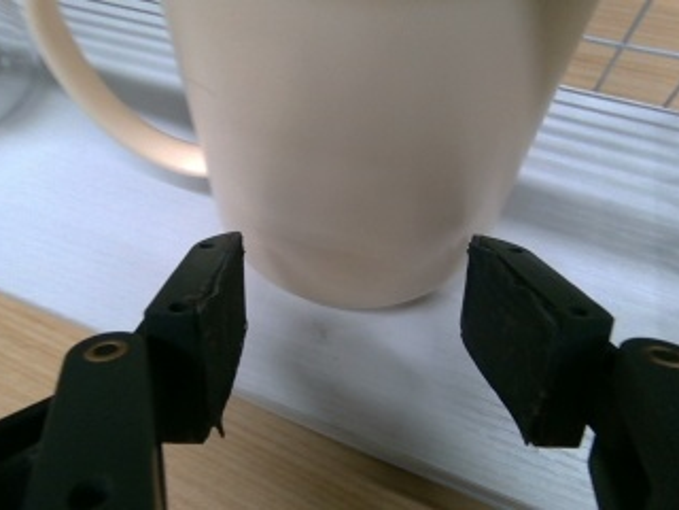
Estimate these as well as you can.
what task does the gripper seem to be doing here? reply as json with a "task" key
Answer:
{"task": "picking up or placing a mug"}
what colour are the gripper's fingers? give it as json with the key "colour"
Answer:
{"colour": "black"}
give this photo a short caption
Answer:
gripper reaching around a mug
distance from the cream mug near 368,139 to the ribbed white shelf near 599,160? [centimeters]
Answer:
About 12.0 cm
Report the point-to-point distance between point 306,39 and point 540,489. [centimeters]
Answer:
About 10.8 cm
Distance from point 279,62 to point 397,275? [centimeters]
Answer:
About 5.7 cm
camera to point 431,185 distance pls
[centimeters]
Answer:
About 9.0 cm
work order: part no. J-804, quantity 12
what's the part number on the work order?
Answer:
the part number is J-804.
